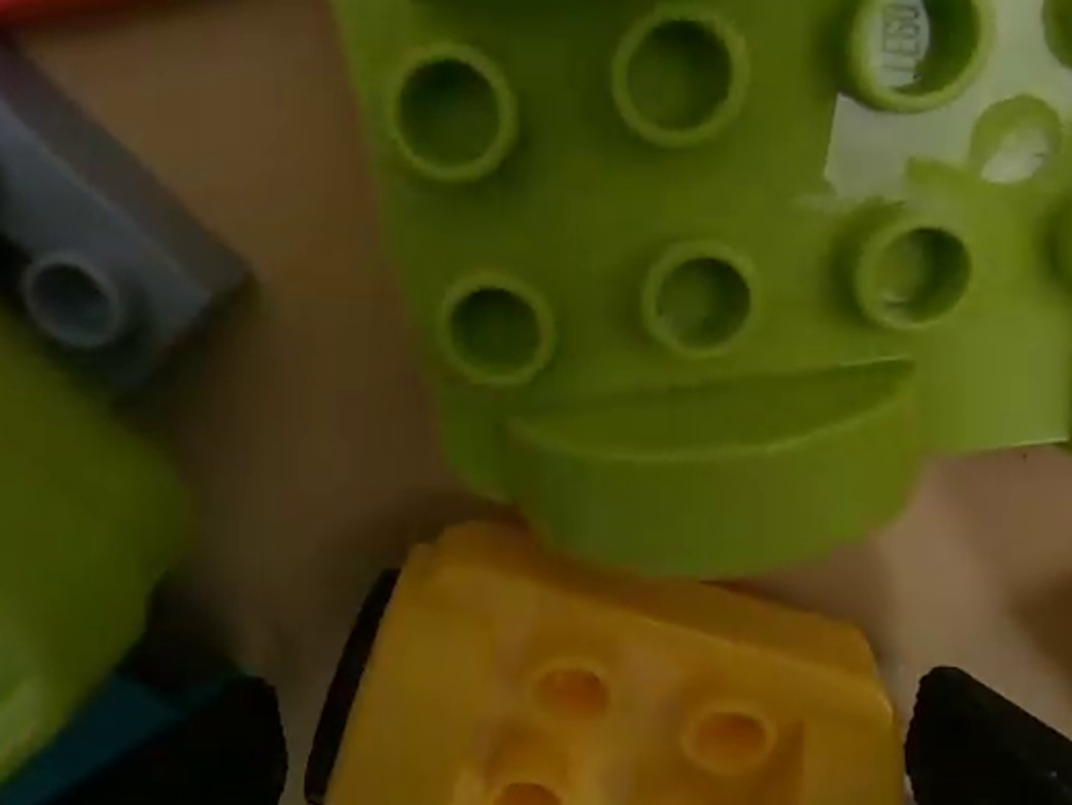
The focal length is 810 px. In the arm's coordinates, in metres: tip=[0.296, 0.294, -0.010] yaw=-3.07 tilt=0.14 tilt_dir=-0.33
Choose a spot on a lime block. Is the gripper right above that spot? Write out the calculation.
Lime block: pixel (42, 523)
Spot straight below the gripper: (597, 719)
Error right in the image ≈ -0.041 m
Error up in the image ≈ 0.038 m
Image right, in the arm's axes = (cos(yaw), sin(yaw)) = (cos(-3.07), sin(-3.07)) = (-0.997, -0.072)
Image up, in the arm's axes = (-sin(yaw), cos(yaw)) = (0.072, -0.997)
Move = error right · image right + error up · image up = -0.041 · (-0.997, -0.072) + 0.038 · (0.072, -0.997) = (0.044, -0.035) m
Target = tip + move = (0.296, 0.294) + (0.044, -0.035) = (0.340, 0.259) m
Length of the move = √(0.044² + (-0.035)²) = 0.056 m
Lined up (within 0.02 m)? 0.056 ≥ 0.02, so no
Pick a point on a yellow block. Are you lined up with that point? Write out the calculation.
Yellow block: pixel (813, 771)
Spot straight below the gripper: (597, 719)
Error right in the image ≈ 0.023 m
Error up in the image ≈ 0.004 m
Image right, in the arm's axes = (cos(yaw), sin(yaw)) = (cos(-3.07), sin(-3.07)) = (-0.997, -0.072)
Image up, in the arm's axes = (-sin(yaw), cos(yaw)) = (0.072, -0.997)
Move = error right · image right + error up · image up = 0.023 · (-0.997, -0.072) + 0.004 · (0.072, -0.997) = (-0.023, -0.006) m
Target = tip + move = (0.296, 0.294) + (-0.023, -0.006) = (0.273, 0.288) m
Length of the move = √((-0.023)² + (-0.006)²) = 0.024 m
Lined up (within 0.02 m)? 0.024 ≥ 0.02, so no
